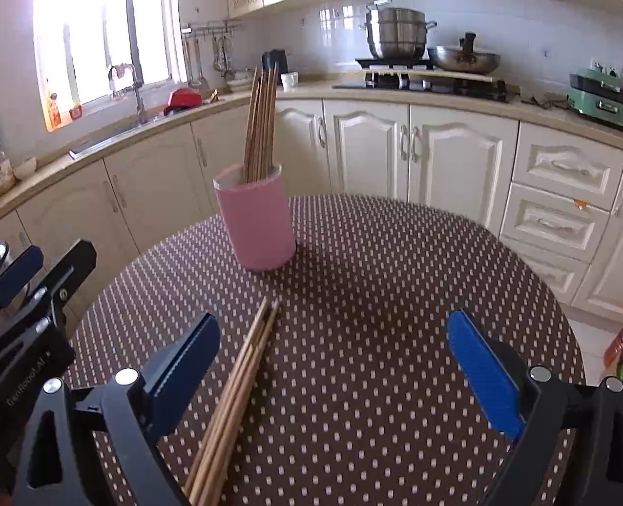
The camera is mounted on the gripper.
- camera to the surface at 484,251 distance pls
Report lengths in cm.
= 33.7
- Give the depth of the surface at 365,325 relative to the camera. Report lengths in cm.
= 28.1
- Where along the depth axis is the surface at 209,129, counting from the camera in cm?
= 128.0
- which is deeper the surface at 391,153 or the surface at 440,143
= surface at 391,153
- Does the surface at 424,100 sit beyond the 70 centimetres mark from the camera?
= yep
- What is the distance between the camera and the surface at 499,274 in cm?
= 30.1
